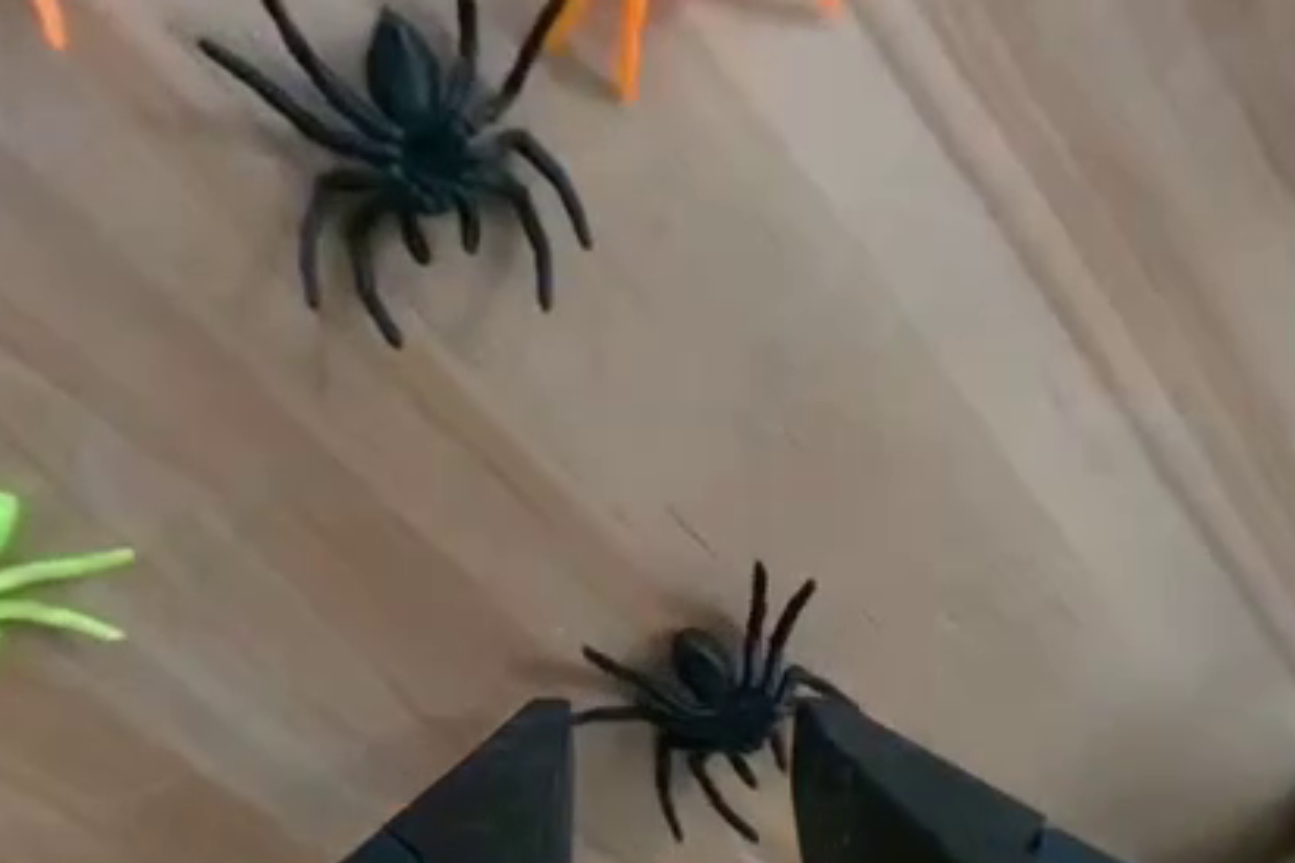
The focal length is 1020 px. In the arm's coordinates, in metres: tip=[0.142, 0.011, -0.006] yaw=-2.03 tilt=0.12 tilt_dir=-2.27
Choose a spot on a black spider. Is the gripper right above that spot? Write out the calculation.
Black spider: at (716, 698)
Where the gripper would land: (682, 698)
Offset right in the picture ~ 0.004 m
Offset up in the picture ~ 0.000 m
Picture right, in the arm's axes = (cos(yaw), sin(yaw)) = (cos(-2.03), sin(-2.03)) = (-0.443, -0.896)
Picture up, in the arm's axes = (-sin(yaw), cos(yaw)) = (0.896, -0.443)
Move = offset right * picture right + offset up * picture up = 0.004 * (-0.443, -0.896) + 0.000 * (0.896, -0.443) = (-0.002, -0.004) m
New position = tip + move = (0.142, 0.011) + (-0.002, -0.004) = (0.140, 0.007) m
Distance to move = sqrt((-0.002)**2 + (-0.004)**2) = 0.004 m
Lined up (within 0.02 m)? 0.004 < 0.02, so yes
